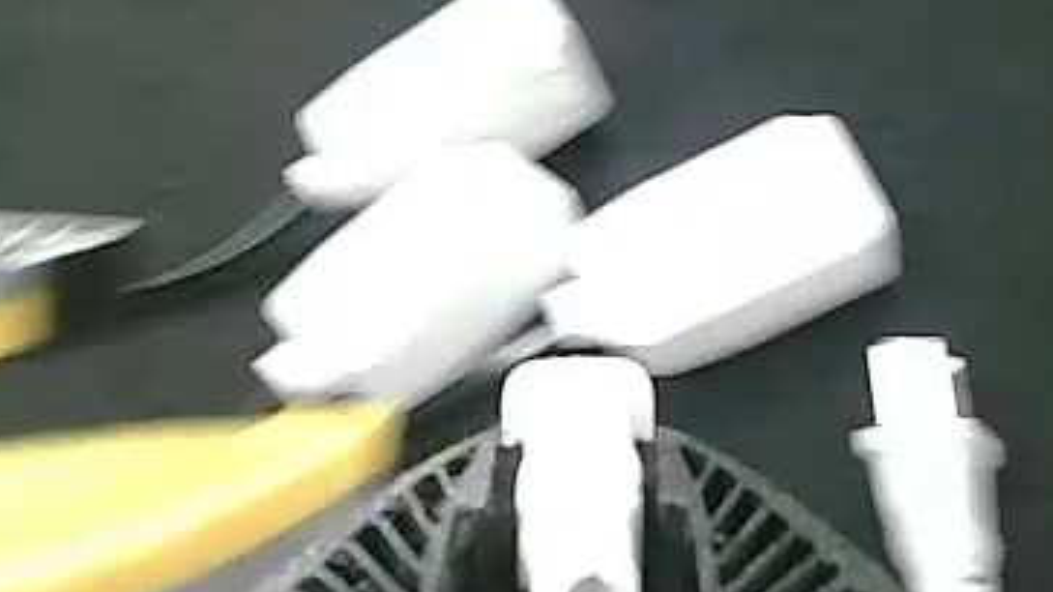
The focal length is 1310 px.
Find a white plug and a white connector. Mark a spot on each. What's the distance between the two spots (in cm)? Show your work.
White plug: at (494, 65), depth: about 24.9 cm
White connector: at (935, 457), depth: about 20.2 cm
Gap in the image plane: about 9.9 cm
Depth gap = 24.9 - 20.2 = 4.7 cm
Straight-line distance = sqrt(gap in the image plane^2 + depth gap^2) = sqrt(9.9^2 + 4.7^2) = 11.0 cm
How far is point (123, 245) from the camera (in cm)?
18.5
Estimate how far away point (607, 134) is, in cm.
26.1
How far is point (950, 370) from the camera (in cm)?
22.2
